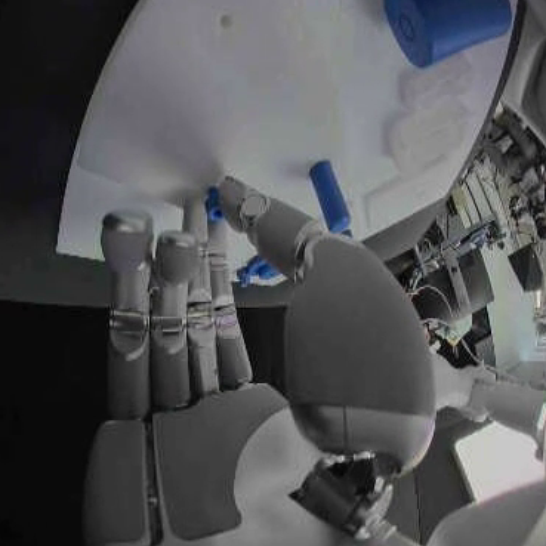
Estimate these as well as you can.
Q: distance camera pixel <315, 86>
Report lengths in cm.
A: 9.1cm
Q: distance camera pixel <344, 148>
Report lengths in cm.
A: 13.8cm
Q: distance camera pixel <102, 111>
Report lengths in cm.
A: 5.3cm
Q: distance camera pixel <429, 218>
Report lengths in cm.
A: 38.2cm
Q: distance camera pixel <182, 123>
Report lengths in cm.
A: 7.9cm
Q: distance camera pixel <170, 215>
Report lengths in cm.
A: 14.4cm
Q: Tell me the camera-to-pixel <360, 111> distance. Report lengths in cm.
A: 11.1cm
